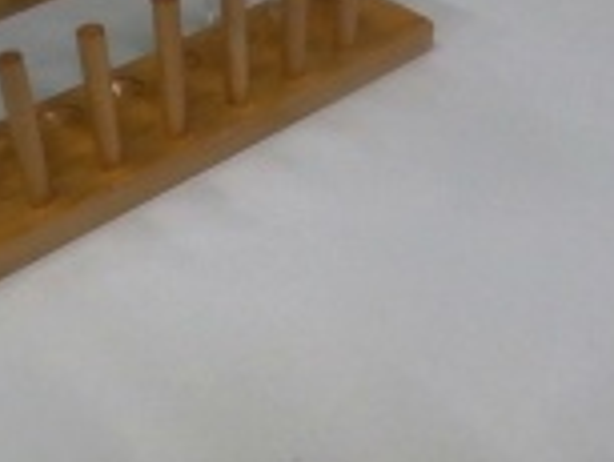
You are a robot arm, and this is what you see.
**Question:** How far does the spot at pixel [86, 235] lie from the point of view of this shot (m)? No need to be exact.
**Answer:** About 0.31 metres

**Question:** What is the depth value of the spot at pixel [335, 130] (m)? No need to be exact.
**Answer:** About 0.36 metres

**Question:** Looking at this photo, what's the depth of the spot at pixel [202, 22] (m)? No need to be exact.
**Answer:** About 0.43 metres

**Question:** Tell me the distance between the camera and the spot at pixel [343, 142]. Use m. No need to be exact.
**Answer:** About 0.35 metres

**Question:** Now find how far the spot at pixel [86, 235] is from the spot at pixel [343, 142]. Use m. No need to be exact.
**Answer:** About 0.11 metres

